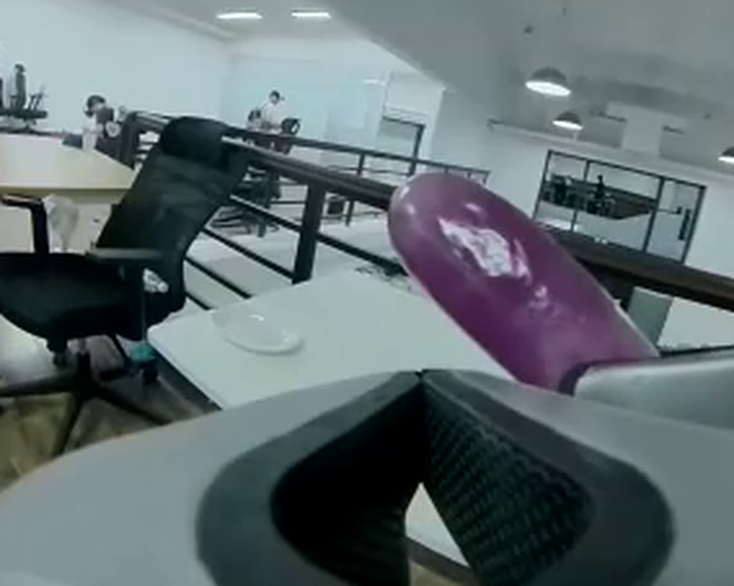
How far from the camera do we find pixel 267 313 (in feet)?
2.726

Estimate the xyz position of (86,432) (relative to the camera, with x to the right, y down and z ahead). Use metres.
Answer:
(-1.002, 0.542, 1.308)

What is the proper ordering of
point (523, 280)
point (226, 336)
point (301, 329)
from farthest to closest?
point (301, 329) > point (226, 336) > point (523, 280)

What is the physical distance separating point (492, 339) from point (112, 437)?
1621 mm

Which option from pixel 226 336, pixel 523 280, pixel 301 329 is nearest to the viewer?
pixel 523 280

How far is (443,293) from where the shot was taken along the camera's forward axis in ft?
0.461

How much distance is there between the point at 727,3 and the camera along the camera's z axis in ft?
7.816

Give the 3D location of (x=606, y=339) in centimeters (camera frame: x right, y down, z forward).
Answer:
(7.5, 1.8, 11.3)

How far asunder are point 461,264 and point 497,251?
1.3 cm

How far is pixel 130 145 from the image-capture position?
2.030 metres

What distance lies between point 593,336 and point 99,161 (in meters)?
2.335

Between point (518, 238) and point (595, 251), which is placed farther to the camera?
point (595, 251)

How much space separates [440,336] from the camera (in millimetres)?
906

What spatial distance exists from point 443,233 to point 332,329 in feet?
2.352

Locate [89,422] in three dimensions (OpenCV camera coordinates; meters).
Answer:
(-1.023, 0.519, 1.354)

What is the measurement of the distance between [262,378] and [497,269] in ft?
1.897

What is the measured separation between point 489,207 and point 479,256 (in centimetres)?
2.0

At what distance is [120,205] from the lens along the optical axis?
1.457 metres

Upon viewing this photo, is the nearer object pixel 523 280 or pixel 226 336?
pixel 523 280

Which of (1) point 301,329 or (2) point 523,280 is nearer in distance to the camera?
(2) point 523,280

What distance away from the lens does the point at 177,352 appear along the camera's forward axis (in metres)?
0.650

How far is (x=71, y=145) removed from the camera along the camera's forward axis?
1.933 metres

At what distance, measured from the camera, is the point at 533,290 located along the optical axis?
0.120 meters
